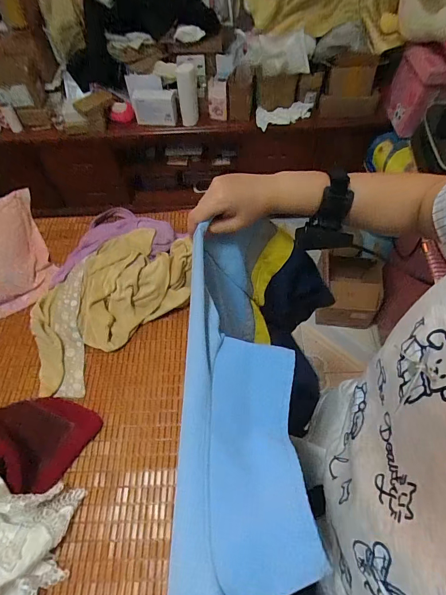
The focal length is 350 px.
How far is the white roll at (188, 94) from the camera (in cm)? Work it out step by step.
Edges: (185, 62), (190, 127)
Actual size: about 25.2 cm
Size in pixels = sqrt((190 - 185)^2 + (127 - 62)^2) = 65 px
Distance = focal length * actual size / size in pixels = 350 * 25.2 / 65 = 135.7 cm
